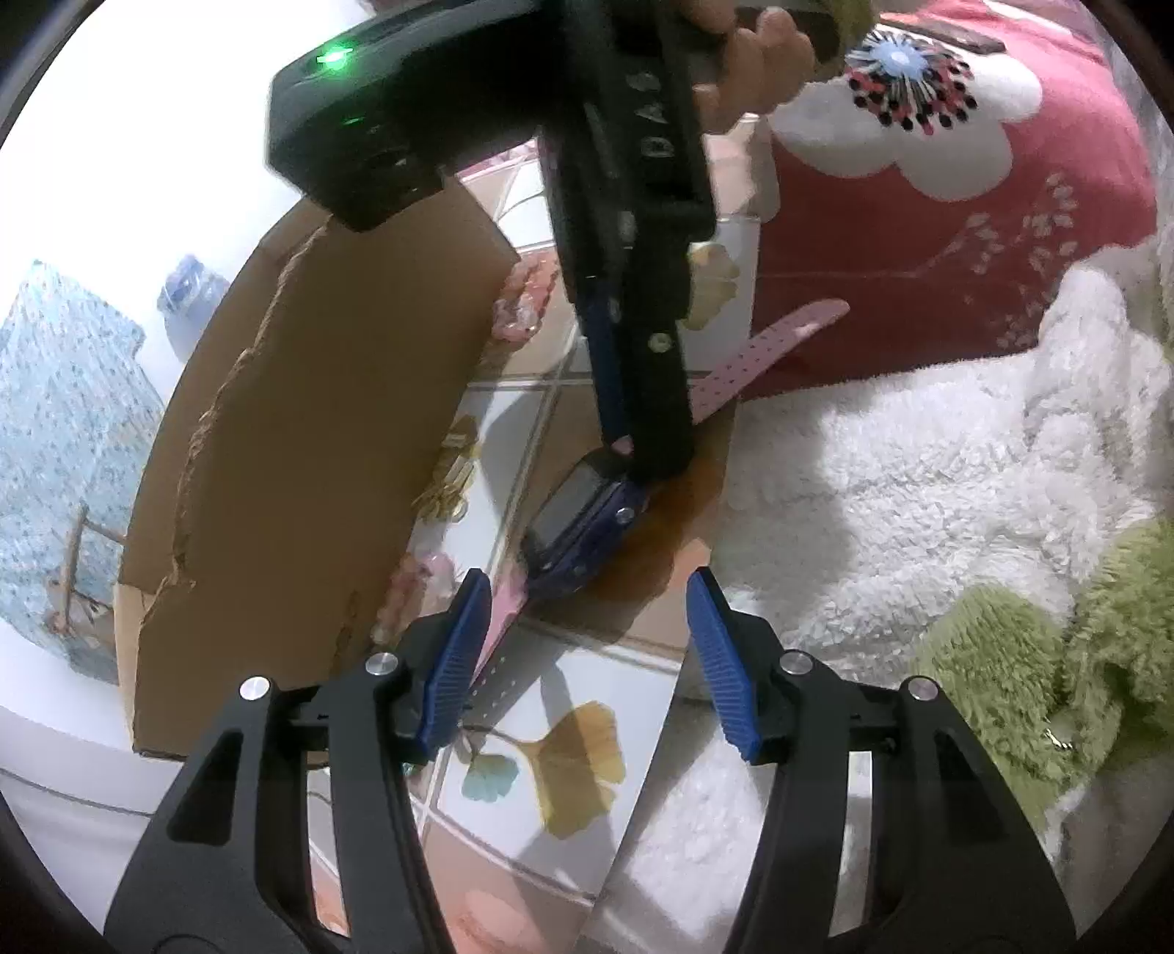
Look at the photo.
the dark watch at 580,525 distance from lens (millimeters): 137
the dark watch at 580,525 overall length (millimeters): 52
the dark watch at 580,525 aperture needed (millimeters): 27
